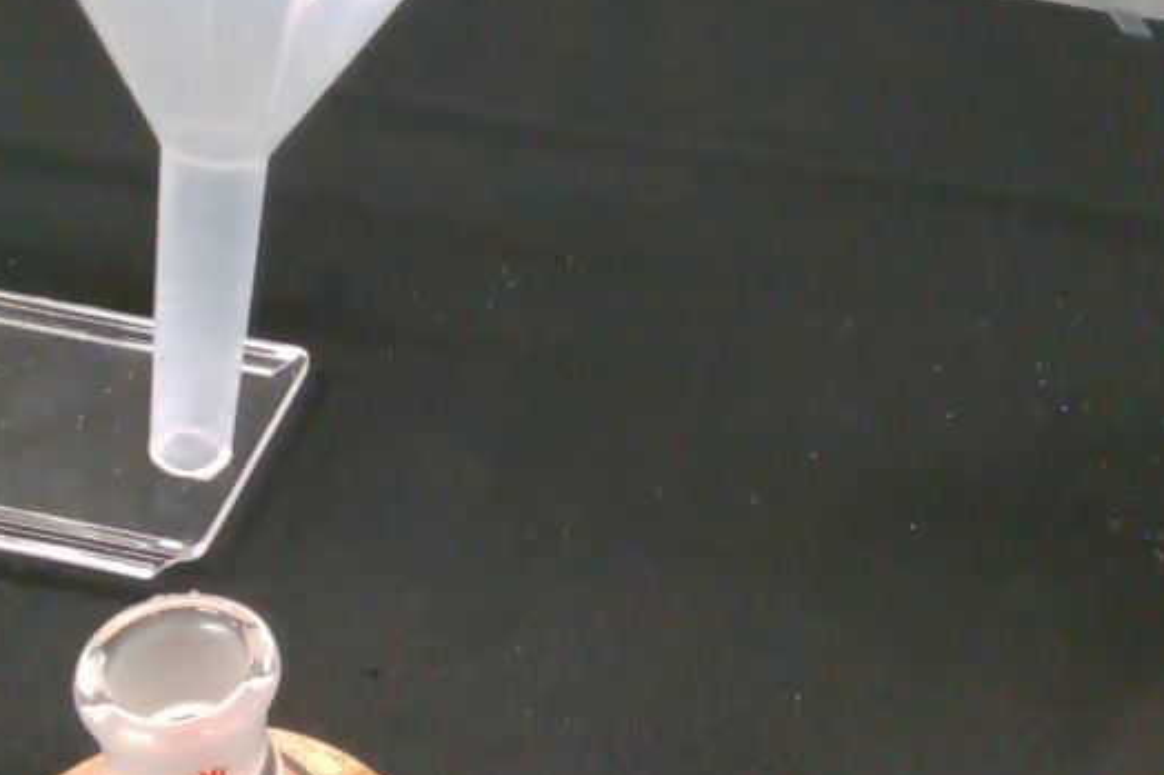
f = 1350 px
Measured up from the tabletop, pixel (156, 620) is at 4 inches.
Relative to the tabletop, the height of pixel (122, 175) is 0 inches.
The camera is 9 inches above the tabletop.
